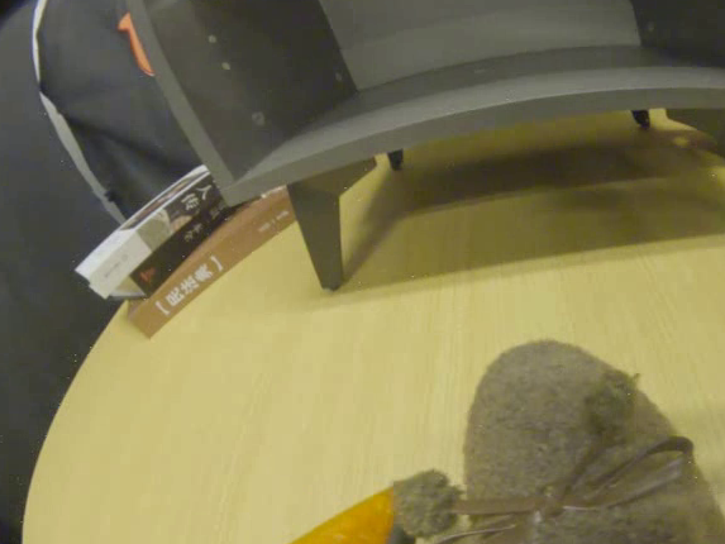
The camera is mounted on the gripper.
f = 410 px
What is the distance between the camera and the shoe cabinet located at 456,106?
23.6 centimeters

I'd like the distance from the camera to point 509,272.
27.9 centimeters

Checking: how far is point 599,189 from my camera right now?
32.2 centimeters

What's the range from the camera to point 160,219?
45.7 centimeters

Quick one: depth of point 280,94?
33.6 centimeters

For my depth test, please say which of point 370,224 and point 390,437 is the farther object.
point 370,224

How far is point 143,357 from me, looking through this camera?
43.2 centimeters

